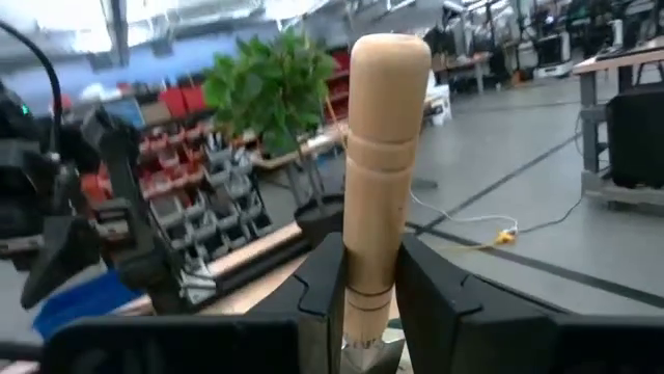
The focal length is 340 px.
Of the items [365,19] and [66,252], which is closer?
[66,252]

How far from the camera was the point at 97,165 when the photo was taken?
44.1 centimetres

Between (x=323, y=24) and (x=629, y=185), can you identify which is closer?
(x=629, y=185)

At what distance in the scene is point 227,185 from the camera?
219.2cm

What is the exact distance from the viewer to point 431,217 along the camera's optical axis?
2.553 metres

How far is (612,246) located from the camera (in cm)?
169.5

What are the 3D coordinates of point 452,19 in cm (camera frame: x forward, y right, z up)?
(569.7, 204.9, 290.8)

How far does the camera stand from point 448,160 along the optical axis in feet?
12.065

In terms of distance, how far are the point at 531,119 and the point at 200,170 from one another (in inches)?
160.29

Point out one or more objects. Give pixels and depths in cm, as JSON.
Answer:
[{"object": "wooden tool handle", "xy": [385, 144], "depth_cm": 7.6}]

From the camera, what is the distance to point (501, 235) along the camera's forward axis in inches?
79.92

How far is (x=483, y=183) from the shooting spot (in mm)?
2868

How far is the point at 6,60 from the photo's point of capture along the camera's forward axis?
130.57 inches

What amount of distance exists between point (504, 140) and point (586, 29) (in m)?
3.096

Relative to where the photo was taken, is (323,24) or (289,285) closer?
(289,285)

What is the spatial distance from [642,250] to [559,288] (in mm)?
488

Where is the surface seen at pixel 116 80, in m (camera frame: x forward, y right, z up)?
(3.897, -2.550, 1.274)

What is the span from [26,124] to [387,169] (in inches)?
16.26
